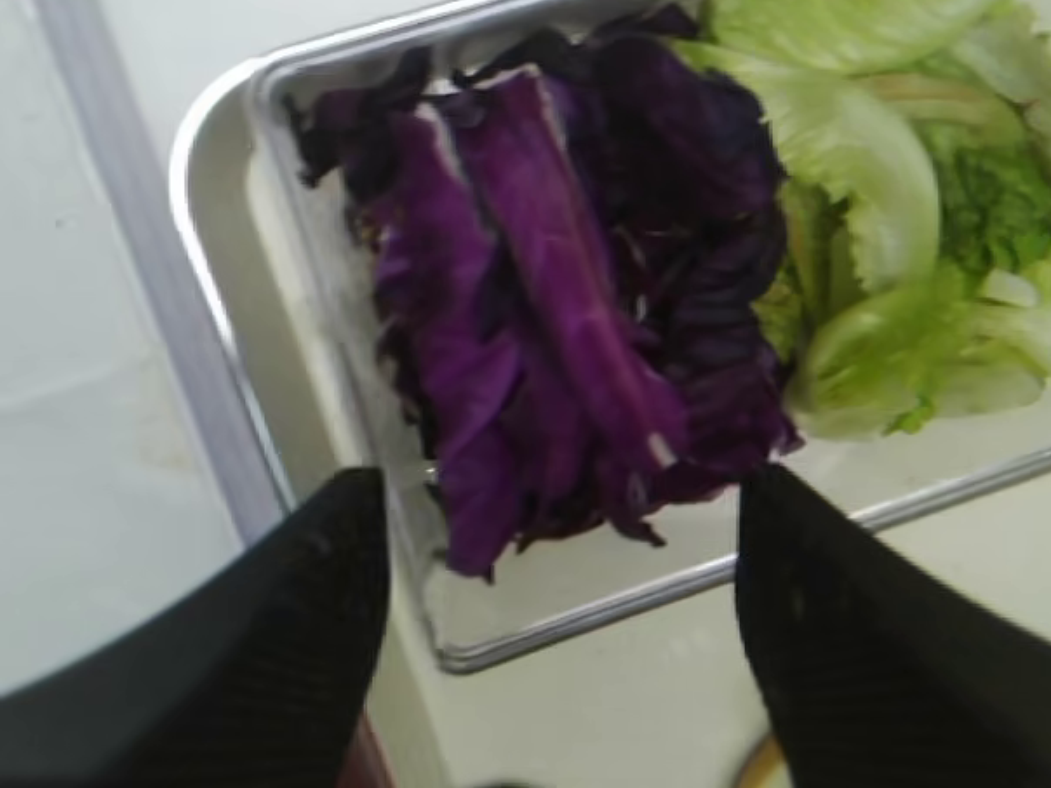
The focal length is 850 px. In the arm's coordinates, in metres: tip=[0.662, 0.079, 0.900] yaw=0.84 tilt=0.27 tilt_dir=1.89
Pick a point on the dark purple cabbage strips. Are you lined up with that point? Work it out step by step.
Dark purple cabbage strips: pixel (557, 319)
Spot straight below the gripper: (512, 401)
Gap right in the image ≈ 0.010 m
Gap up in the image ≈ 0.021 m
Image right, in the arm's axes = (cos(yaw), sin(yaw)) = (cos(0.84), sin(0.84)) = (0.667, 0.745)
Image up, in the arm's axes = (-sin(yaw), cos(yaw)) = (-0.745, 0.667)
Move = gap right × image right + gap up × image up = 0.010 × (0.667, 0.745) + 0.021 × (-0.745, 0.667) = (-0.009, 0.021) m
Target = tip + move = (0.662, 0.079) + (-0.009, 0.021) = (0.653, 0.100) m
Length of the move = √((-0.009)² + 0.021²) = 0.023 m
Lined up (within 0.02 m)? 0.023 ≥ 0.02, so no
